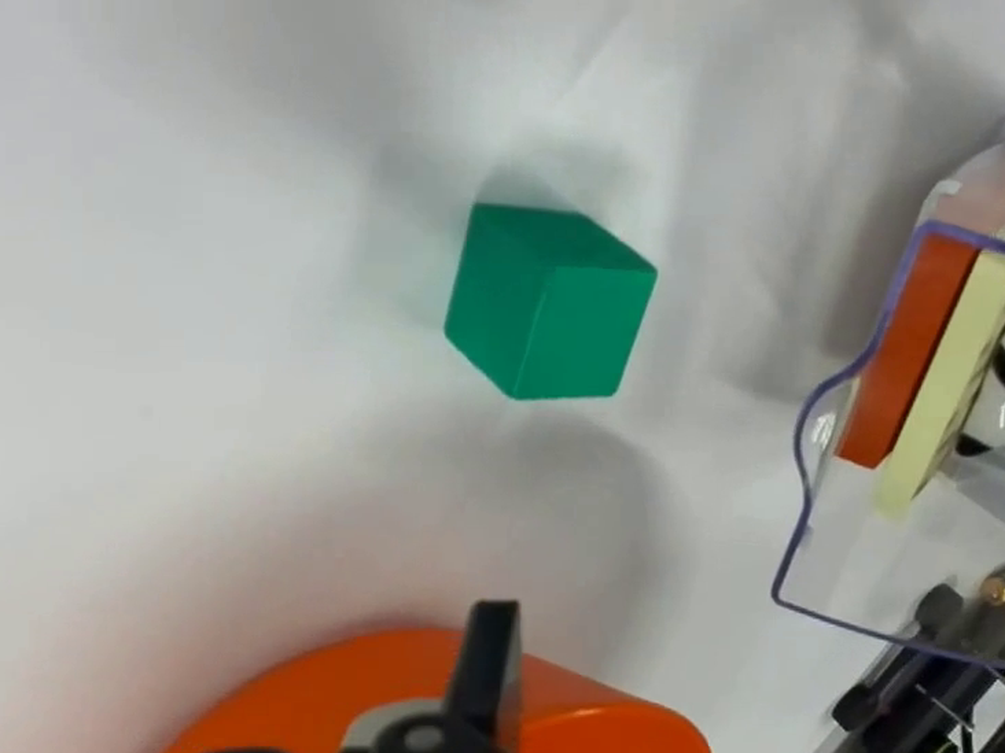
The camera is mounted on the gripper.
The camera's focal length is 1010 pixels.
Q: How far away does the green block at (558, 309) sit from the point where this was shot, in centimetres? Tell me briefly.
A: The distance between the lens and the green block at (558, 309) is 19.5 centimetres.
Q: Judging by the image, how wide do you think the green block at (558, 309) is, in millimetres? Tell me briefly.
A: The true width of the green block at (558, 309) is 40 millimetres.
